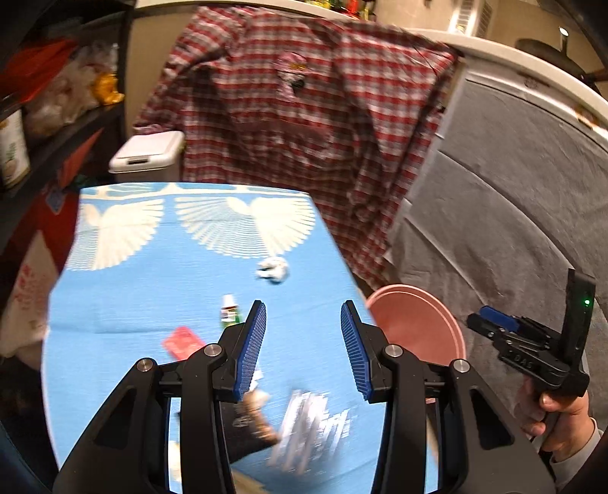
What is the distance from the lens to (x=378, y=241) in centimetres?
67.1

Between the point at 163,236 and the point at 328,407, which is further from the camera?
the point at 163,236

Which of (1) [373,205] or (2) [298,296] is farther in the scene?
(1) [373,205]

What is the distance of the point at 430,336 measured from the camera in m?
0.46

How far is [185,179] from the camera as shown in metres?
0.69

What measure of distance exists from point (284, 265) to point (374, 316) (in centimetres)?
27.0

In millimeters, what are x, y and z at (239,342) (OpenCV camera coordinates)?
(-25, 37, 83)

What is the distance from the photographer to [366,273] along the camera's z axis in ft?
2.39

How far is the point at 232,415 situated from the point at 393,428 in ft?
0.62

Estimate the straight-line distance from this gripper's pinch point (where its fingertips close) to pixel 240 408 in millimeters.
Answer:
137

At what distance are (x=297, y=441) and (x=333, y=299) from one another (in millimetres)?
200

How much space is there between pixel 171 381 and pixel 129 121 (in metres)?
0.84

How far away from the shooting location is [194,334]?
8.79 inches

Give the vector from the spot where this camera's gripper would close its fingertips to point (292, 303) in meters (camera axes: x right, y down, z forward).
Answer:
(-0.016, 0.040, 0.183)

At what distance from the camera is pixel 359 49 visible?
40.3 cm

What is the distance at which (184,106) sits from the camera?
0.55 meters

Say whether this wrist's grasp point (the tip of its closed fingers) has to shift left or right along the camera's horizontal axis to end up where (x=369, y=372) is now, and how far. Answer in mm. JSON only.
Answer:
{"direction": "right", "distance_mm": 22}

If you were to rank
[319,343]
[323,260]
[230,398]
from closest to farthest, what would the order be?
[230,398], [319,343], [323,260]

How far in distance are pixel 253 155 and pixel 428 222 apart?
0.56 meters

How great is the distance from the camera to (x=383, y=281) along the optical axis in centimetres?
67.0

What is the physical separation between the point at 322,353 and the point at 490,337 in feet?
0.65

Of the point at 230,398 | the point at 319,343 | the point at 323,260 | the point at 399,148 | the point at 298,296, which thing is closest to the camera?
the point at 230,398

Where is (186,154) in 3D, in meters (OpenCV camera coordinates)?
(-0.381, -0.299, 0.644)

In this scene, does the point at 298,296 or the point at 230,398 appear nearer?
the point at 230,398

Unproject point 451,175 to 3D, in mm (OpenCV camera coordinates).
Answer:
(319, -157, 420)

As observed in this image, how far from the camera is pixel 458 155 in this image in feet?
1.29

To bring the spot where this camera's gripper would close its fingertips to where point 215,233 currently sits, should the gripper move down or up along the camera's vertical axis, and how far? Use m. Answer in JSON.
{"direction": "up", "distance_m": 0.058}
